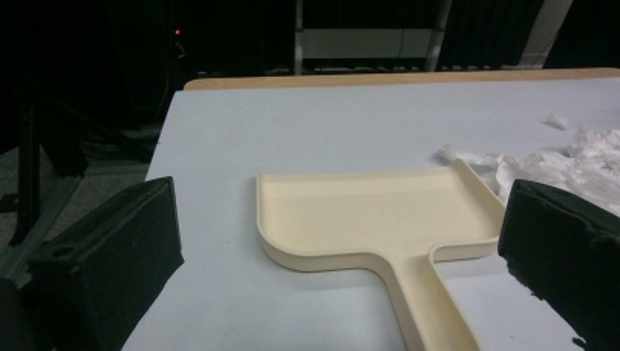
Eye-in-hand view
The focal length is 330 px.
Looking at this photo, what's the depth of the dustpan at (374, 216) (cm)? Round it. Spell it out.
twenty-four centimetres
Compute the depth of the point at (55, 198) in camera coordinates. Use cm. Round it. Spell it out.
one hundred fourteen centimetres
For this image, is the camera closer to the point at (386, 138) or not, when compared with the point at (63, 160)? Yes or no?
yes
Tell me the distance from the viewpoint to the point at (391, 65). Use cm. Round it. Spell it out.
one hundred eighty-three centimetres
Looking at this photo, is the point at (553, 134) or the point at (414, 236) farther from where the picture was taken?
the point at (553, 134)
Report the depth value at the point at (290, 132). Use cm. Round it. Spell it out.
thirty-four centimetres
